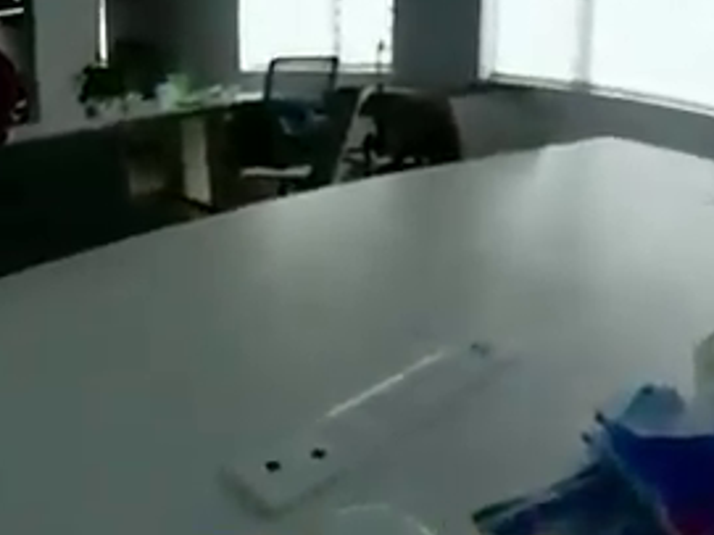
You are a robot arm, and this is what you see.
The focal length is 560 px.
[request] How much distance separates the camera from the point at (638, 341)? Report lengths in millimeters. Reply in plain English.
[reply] The z-distance from the camera to the point at (638, 341) is 491 millimeters.
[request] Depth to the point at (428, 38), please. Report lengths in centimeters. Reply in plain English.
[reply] The point at (428, 38) sits 278.5 centimeters from the camera.
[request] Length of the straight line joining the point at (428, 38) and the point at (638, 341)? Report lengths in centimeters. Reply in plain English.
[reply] The distance from the point at (428, 38) to the point at (638, 341) is 263.1 centimeters.
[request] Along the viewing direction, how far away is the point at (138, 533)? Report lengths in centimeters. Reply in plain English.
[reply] Seen from the camera, the point at (138, 533) lies at a depth of 32.5 centimeters.
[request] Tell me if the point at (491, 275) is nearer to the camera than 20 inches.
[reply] No
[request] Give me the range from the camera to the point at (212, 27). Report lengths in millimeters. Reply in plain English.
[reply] Looking through the camera, the point at (212, 27) is about 4162 millimeters away.
